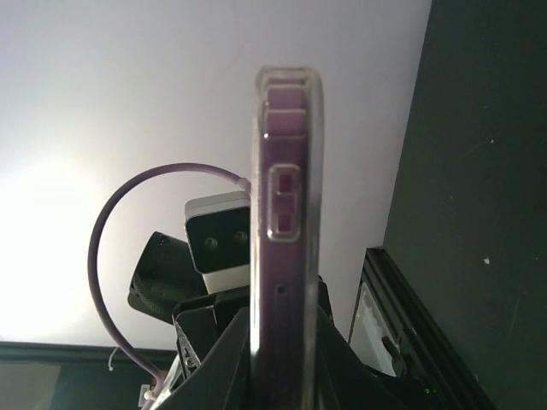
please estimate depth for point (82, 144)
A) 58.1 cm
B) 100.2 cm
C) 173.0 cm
A)
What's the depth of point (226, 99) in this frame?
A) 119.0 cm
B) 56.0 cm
B)
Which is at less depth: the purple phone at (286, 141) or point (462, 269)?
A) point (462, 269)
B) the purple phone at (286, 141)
B)
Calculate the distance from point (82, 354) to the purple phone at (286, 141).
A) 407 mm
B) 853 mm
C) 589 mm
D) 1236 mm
B)
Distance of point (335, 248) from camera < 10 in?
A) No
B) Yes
A)
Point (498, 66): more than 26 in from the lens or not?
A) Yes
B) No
B)
